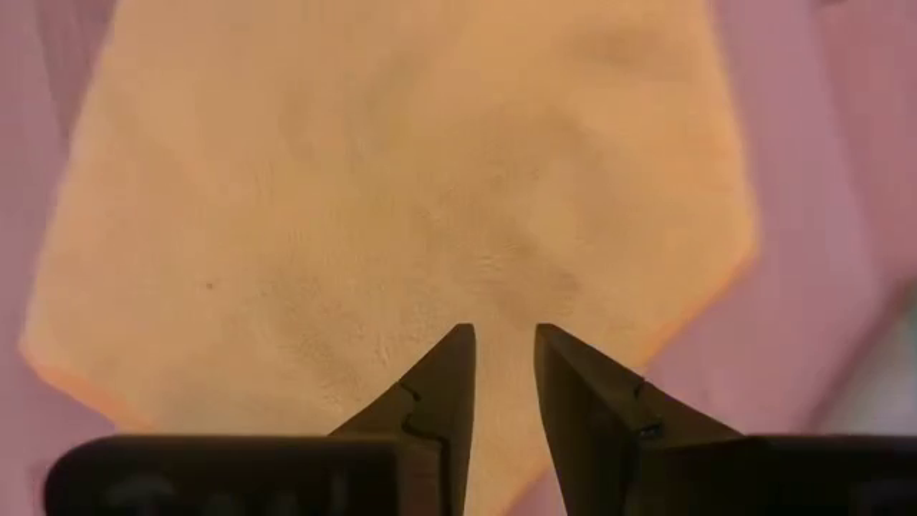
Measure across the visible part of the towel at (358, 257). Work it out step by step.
Real size ≈ 28.7 cm
Endpoints: (40, 257), (750, 257)
Apparent size = 750 − 40 = 710 px
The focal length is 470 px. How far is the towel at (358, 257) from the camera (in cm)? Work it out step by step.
Distance = focal length × real size ÷ apparent size = 470 × 28.7 ÷ 710 = 19.0 cm
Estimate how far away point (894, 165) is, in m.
0.168
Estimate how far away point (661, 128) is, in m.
0.176
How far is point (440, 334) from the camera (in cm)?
18.1
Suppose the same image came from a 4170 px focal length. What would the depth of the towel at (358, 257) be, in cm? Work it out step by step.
Distance = focal length × real size ÷ apparent size = 4170 × 28.7 ÷ 710 = 168.6 cm
